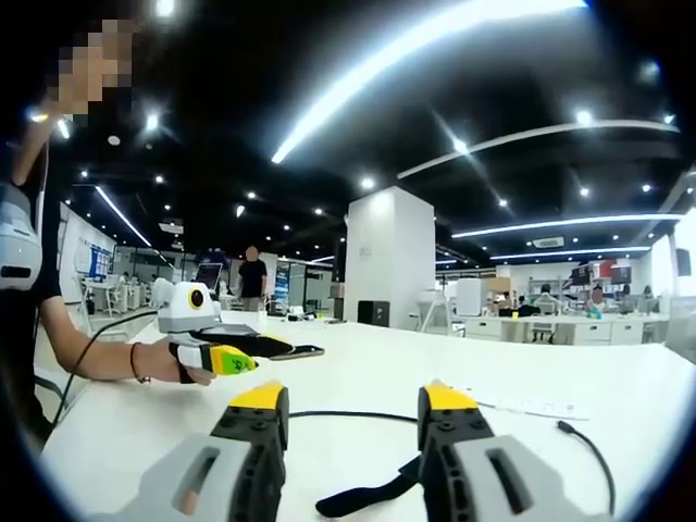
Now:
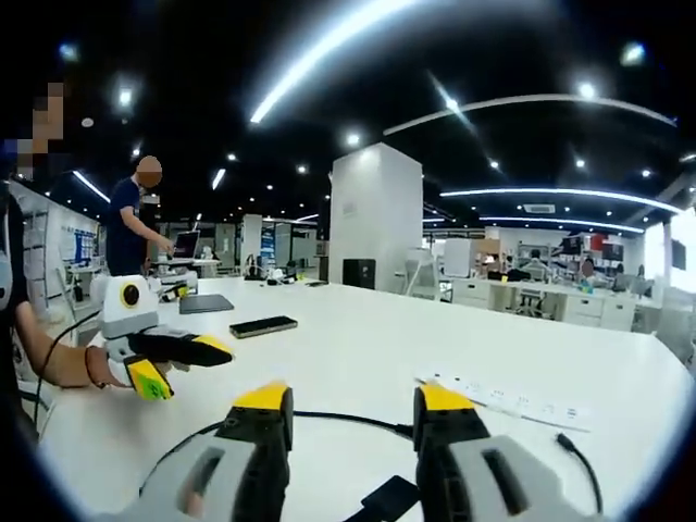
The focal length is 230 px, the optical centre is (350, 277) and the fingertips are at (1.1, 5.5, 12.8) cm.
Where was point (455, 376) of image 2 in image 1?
[466, 387]
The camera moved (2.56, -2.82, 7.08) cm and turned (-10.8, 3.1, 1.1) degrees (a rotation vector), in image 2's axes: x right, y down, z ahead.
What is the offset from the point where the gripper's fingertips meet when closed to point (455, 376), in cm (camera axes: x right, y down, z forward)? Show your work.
Match in image 1: (466, 387)
Lens distortion: too large to triangulate
Depth by eye ≈ 30.7 cm
Right of the camera ≈ 16.3 cm
Down from the camera ≈ 15.6 cm
From the fingertips = (right, down, depth) - fingertips = (16.3, 15.6, 30.7) - (1.1, 5.5, 12.8) = (15.2, 10.1, 17.9) cm
If I closed now, would that point be between the fingertips? no
